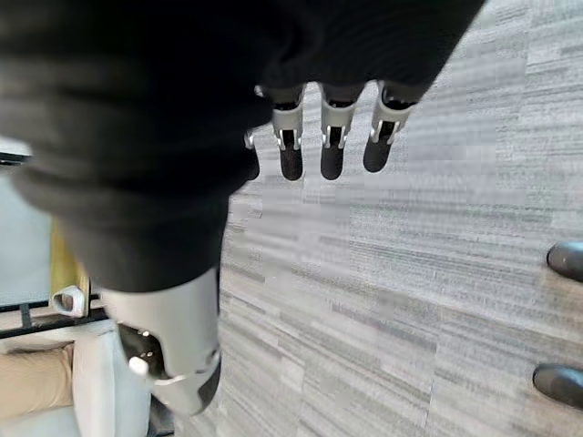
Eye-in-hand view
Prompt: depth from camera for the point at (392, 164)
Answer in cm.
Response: 67.2

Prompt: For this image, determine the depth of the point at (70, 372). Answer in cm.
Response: 142.4

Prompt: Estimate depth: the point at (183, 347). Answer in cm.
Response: 7.0

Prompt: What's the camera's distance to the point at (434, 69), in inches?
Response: 3.1

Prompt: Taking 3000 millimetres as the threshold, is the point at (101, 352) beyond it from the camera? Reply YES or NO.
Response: NO

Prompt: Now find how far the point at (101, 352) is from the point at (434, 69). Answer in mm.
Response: 1492

